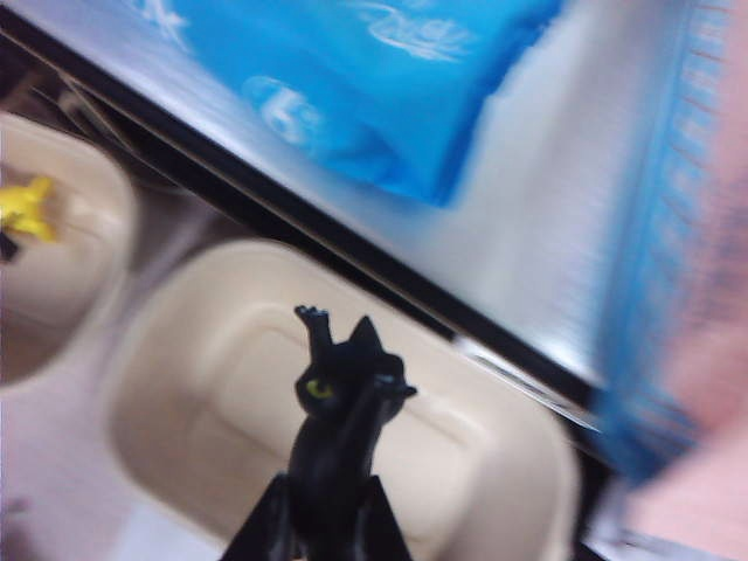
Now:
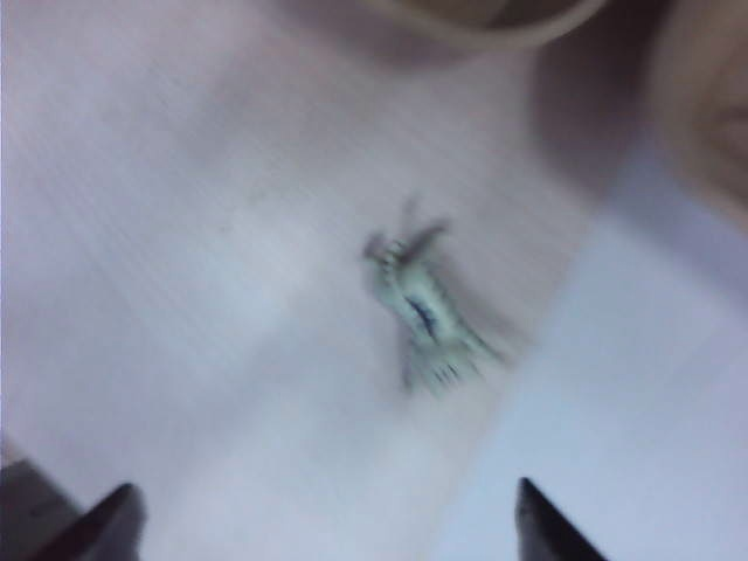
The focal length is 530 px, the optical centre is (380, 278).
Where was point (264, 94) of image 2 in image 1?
out of view
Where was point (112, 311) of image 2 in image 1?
out of view
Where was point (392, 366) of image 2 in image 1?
out of view
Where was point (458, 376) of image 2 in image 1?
out of view
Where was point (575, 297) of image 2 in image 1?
[120, 542]
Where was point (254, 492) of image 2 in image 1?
out of view
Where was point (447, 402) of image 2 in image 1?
out of view
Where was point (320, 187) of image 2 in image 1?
out of view
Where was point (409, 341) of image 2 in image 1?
out of view
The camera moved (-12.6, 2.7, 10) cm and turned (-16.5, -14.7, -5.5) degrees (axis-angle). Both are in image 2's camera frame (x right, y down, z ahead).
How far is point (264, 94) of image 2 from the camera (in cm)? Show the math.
In image 1: out of view, so can't triangulate
Estimated depth ≈ 20.4 cm
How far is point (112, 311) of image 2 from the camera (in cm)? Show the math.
In image 1: out of view, so can't triangulate
Estimated depth ≈ 22.0 cm
